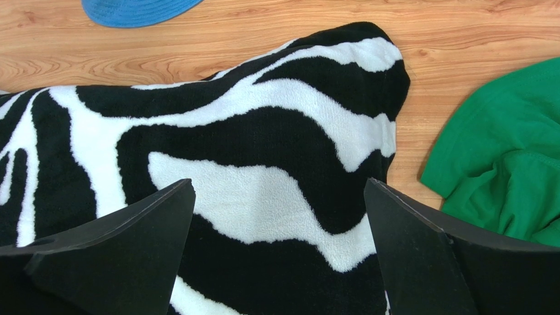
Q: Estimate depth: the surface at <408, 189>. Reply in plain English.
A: The surface at <408, 189> sits 34.0 cm from the camera.
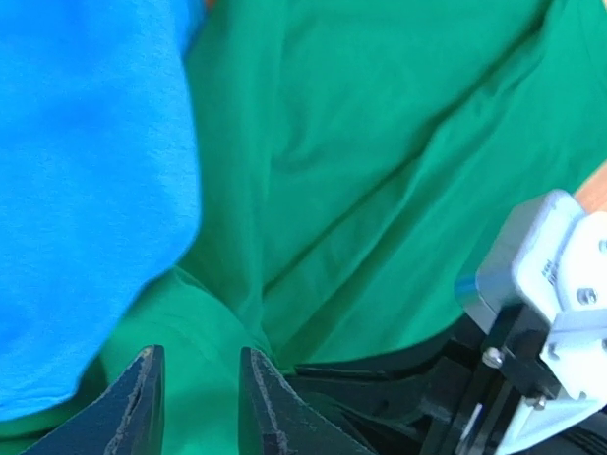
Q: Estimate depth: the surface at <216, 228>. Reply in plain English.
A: The surface at <216, 228> sits 31.9 cm from the camera.
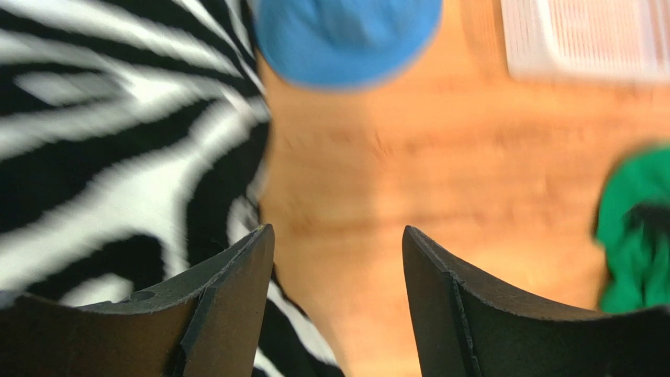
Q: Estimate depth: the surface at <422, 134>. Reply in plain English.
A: The surface at <422, 134> sits 44.4 cm from the camera.
